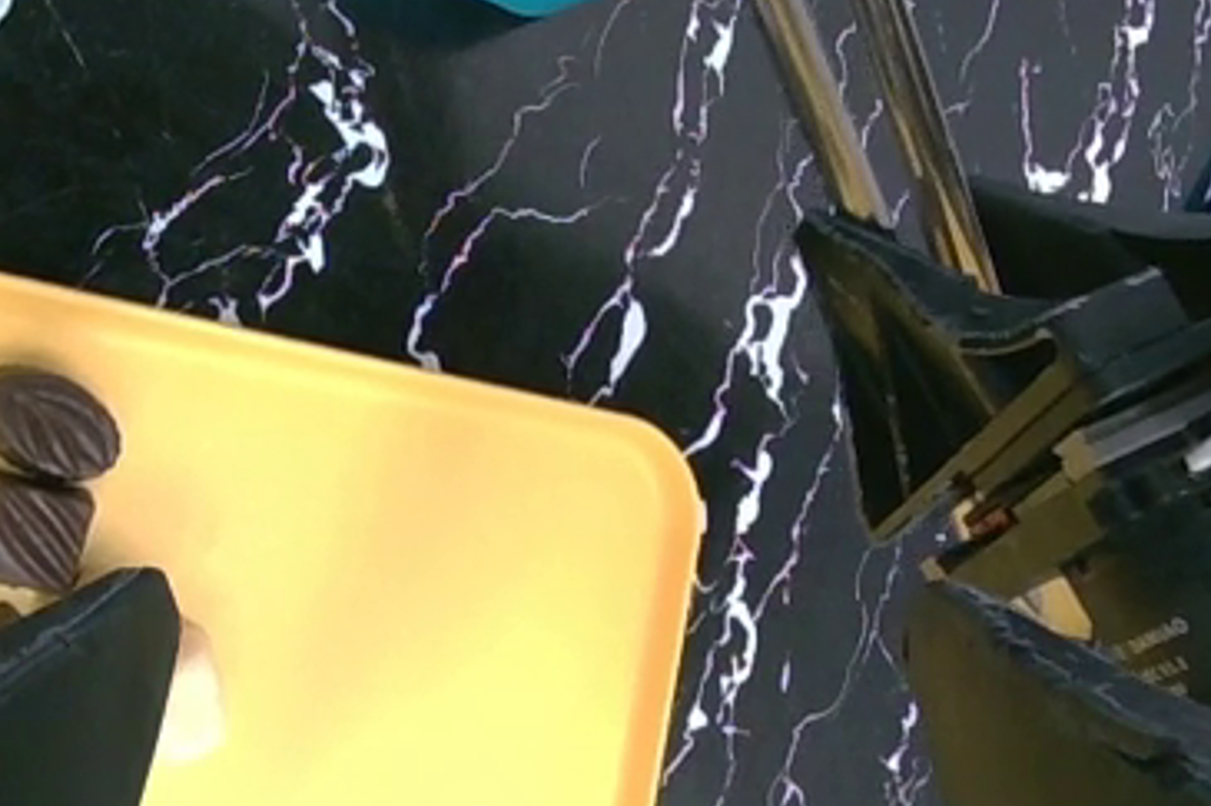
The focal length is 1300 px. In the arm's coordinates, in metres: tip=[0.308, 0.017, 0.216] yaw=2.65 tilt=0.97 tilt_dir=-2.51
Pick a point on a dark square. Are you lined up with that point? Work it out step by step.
Dark square: pixel (24, 535)
Spot straight below the gripper: (108, 495)
Gap right in the picture ≈ -0.022 m
Gap up in the picture ≈ -0.008 m
Picture right, in the arm's axes = (cos(yaw), sin(yaw)) = (cos(2.65), sin(2.65)) = (-0.882, 0.472)
Picture up, in the arm's axes = (-sin(yaw), cos(yaw)) = (-0.472, -0.882)
Move = gap right * picture right + gap up * picture up = -0.022 * (-0.882, 0.472) + (-0.008) * (-0.472, -0.882) = (0.023, -0.003) m
Goal = tip + move = (0.308, 0.017) + (0.023, -0.003) = (0.331, 0.014) m
Length of the move = sqrt(0.023^2 + (-0.003)^2) = 0.023 m
Lined up (within 0.02 m)? 0.023 >= 0.02, so no
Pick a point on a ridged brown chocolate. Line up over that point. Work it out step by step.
Ridged brown chocolate: pixel (38, 419)
Spot straight below the gripper: (108, 495)
Gap right in the picture ≈ -0.019 m
Gap up in the picture ≈ 0.018 m
Picture right, in the arm's axes = (cos(yaw), sin(yaw)) = (cos(2.65), sin(2.65)) = (-0.882, 0.472)
Picture up, in the arm's axes = (-sin(yaw), cos(yaw)) = (-0.472, -0.882)
Move = gap right * picture right + gap up * picture up = -0.019 * (-0.882, 0.472) + 0.018 * (-0.472, -0.882) = (0.008, -0.025) m
Goal = tip + move = (0.308, 0.017) + (0.008, -0.025) = (0.316, -0.008) m
Length of the move = sqrt(0.008^2 + (-0.025)^2) = 0.026 m
Already lined up (within 0.02 m)? 0.026 >= 0.02, so no
